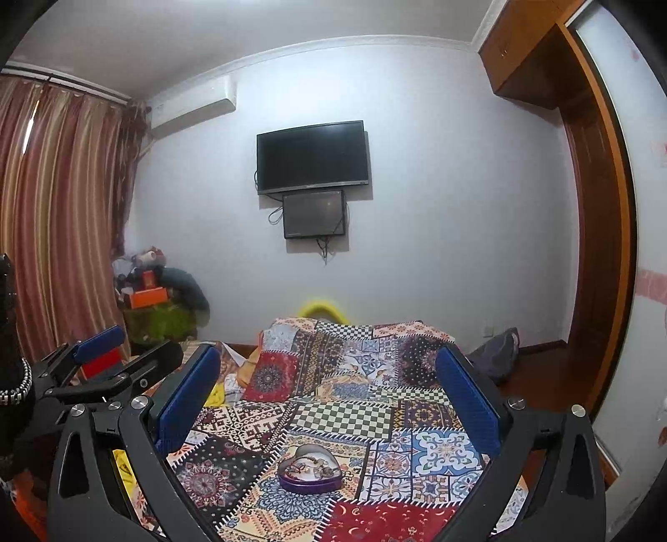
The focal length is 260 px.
the spot at pixel (x=178, y=146) to the tin @ (x=309, y=469) straight line	2.3 m.
additional distance the spot at pixel (x=147, y=333) beyond the spot at pixel (x=480, y=407)	1.4 m.
camera proximity the tin @ (x=309, y=469) vs the spot at pixel (x=485, y=289)	The tin @ (x=309, y=469).
farther one between the spot at pixel (x=480, y=107) and the spot at pixel (x=134, y=190)	The spot at pixel (x=134, y=190).
the spot at pixel (x=301, y=163) camera depth	1.5 m.
the spot at pixel (x=178, y=146) z distance from camera	1.7 m.
